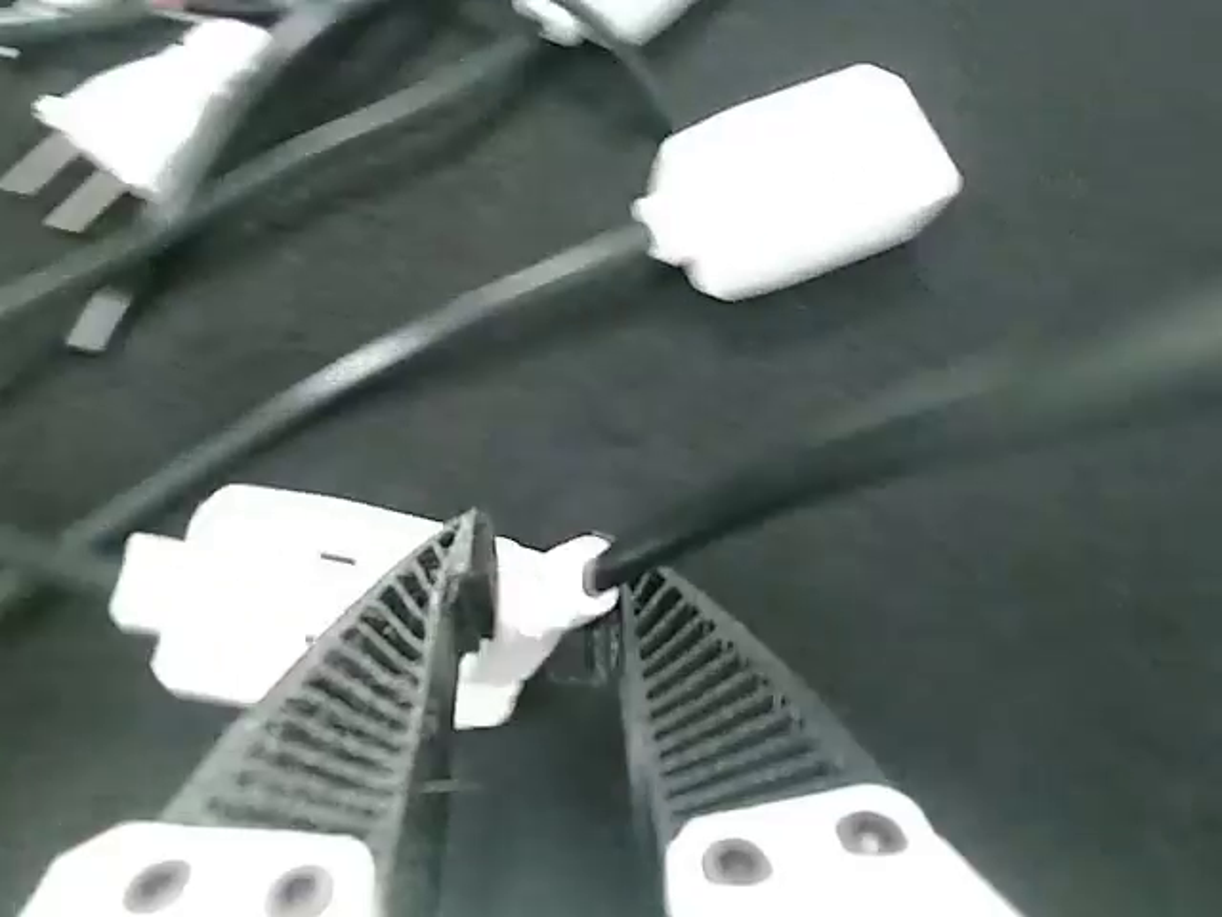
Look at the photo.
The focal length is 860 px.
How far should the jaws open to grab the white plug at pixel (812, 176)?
3.3 cm.
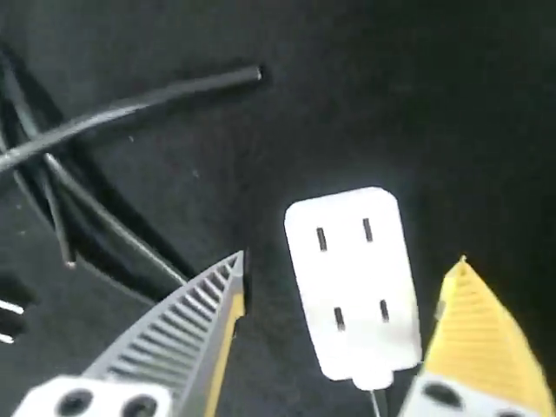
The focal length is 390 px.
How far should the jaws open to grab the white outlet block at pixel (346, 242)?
2.9 cm.
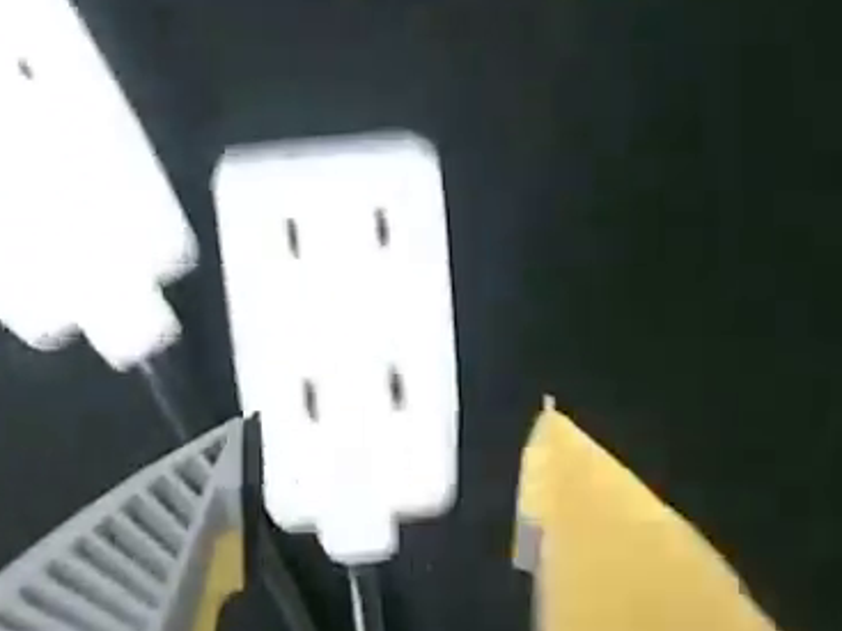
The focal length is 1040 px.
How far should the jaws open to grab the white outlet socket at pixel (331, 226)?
3.3 cm.
